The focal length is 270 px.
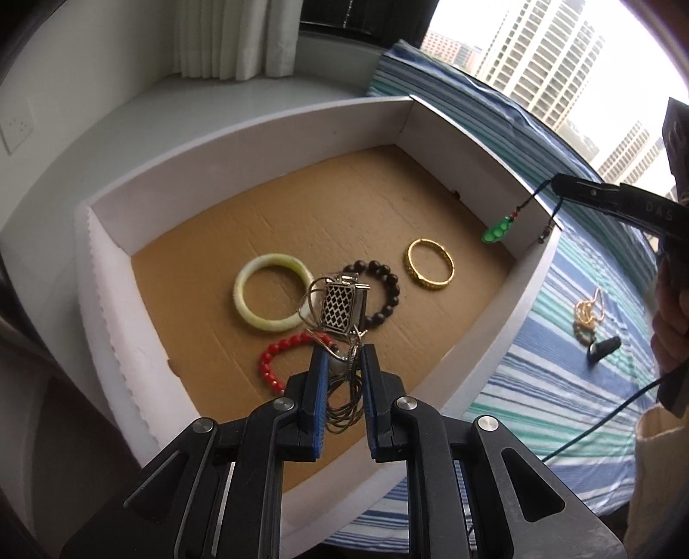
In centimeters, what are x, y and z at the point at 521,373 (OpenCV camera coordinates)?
(22.4, 11.2, 26.3)

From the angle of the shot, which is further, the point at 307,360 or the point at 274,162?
the point at 274,162

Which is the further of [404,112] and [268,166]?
[404,112]

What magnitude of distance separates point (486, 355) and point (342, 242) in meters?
0.189

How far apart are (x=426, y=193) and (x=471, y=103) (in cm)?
33.2

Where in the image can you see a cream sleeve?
(656, 451)

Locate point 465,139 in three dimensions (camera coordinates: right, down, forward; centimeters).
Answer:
(17.9, -21.0, 31.3)

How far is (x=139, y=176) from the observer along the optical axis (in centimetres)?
16.9

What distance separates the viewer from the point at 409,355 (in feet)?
0.803

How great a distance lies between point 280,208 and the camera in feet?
0.959

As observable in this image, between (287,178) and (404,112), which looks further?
(404,112)

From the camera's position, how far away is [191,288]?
228 mm

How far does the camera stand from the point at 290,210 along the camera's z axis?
294 mm

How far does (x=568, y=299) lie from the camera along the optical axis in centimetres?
35.1

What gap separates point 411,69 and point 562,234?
51.0 cm

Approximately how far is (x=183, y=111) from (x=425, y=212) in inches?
19.67

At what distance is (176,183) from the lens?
8.26 inches

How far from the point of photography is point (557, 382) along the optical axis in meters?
0.268
